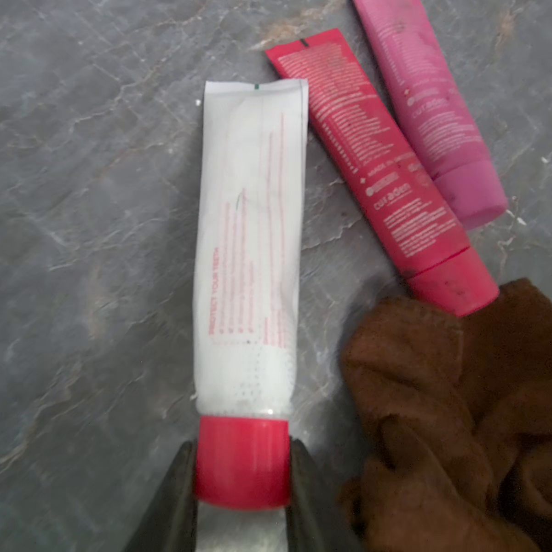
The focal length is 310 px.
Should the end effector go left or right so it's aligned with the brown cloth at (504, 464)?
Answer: In this image, the brown cloth sits on the gripper's right.
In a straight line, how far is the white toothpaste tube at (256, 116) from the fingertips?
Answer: The distance from the fingertips to the white toothpaste tube is 11.7cm.
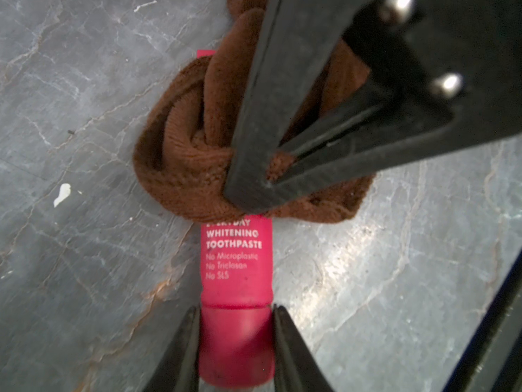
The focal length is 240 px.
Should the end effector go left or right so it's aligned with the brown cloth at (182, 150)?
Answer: In this image, the brown cloth sits on the gripper's left.
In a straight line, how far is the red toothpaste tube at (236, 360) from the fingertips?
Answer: The distance from the fingertips to the red toothpaste tube is 1.9cm.
